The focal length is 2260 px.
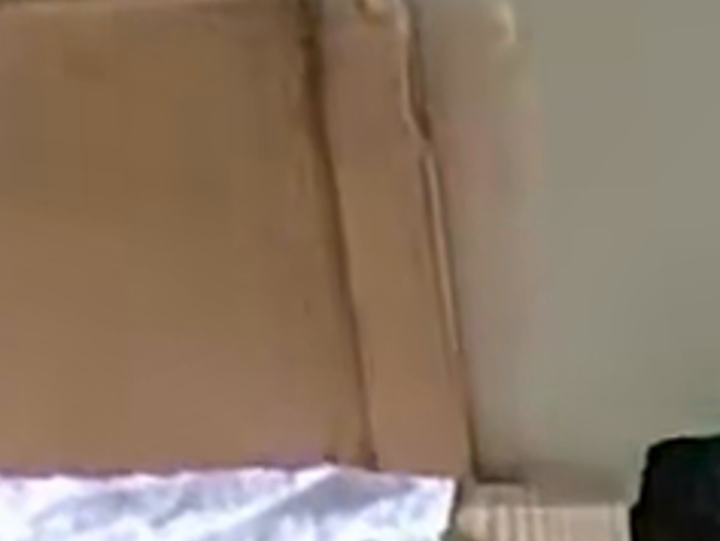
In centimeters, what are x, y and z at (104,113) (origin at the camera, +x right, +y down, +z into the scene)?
(-8.7, -5.3, 77.6)

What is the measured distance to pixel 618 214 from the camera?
0.785 m

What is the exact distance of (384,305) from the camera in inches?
31.29

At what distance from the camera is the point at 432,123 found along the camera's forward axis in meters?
0.768

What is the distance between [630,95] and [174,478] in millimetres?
211

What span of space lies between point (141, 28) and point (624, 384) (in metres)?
0.208

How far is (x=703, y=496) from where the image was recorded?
2.425 ft

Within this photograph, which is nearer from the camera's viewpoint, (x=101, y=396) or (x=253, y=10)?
(x=253, y=10)

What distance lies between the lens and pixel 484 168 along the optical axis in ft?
2.550

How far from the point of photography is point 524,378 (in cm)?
80.4

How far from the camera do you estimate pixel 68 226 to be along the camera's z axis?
80.0 centimetres

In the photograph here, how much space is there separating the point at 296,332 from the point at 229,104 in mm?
88

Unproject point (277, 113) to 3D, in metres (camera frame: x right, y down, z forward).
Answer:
(-0.028, -0.053, 0.769)

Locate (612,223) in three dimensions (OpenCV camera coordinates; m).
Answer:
(0.088, -0.016, 0.786)

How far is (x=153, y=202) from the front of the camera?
0.792m

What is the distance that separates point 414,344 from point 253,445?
74mm

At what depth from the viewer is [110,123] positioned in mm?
778

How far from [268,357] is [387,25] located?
0.135 meters

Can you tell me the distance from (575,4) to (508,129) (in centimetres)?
4.8
